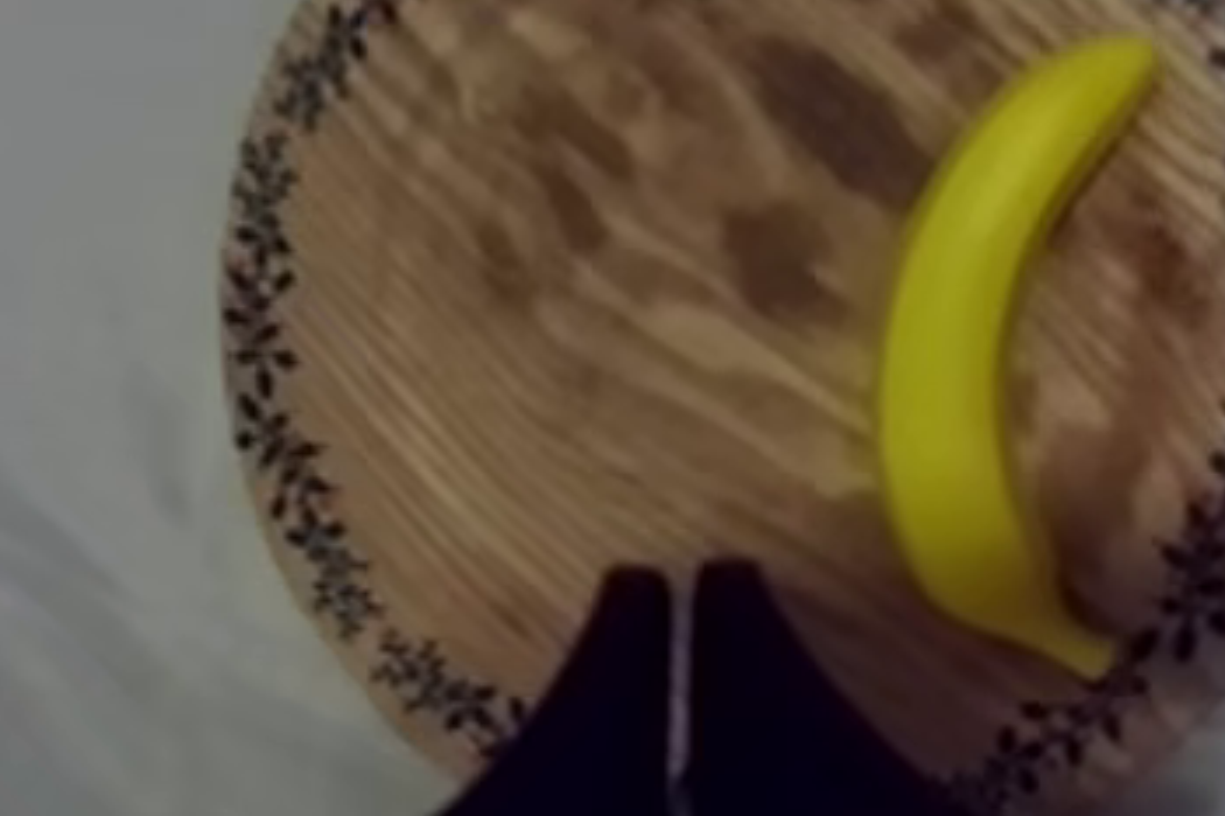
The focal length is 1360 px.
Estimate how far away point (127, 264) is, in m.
0.427
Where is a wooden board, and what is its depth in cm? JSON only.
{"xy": [519, 173], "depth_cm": 37.8}
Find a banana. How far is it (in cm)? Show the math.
Location: (943, 362)
Edge pixels: (987, 632), (1027, 73)
Size in pixels = √((1027 - 987)² + (632 - 73)²) = 560 px
Physical size ≈ 13.2 cm
Distance = focal length × physical size / size in pixels = 1360 × 13.2 / 560 = 32.1 cm
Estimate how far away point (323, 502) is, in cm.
38.7
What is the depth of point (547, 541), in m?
0.370
